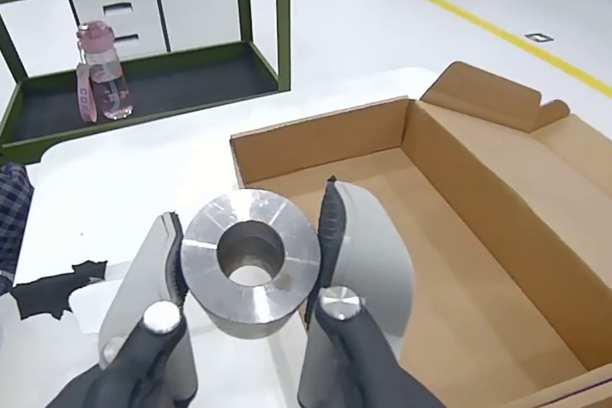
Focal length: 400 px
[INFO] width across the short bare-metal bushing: 3.9 centimetres
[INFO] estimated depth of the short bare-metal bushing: 11.7 centimetres
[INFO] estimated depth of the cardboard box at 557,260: 29.3 centimetres
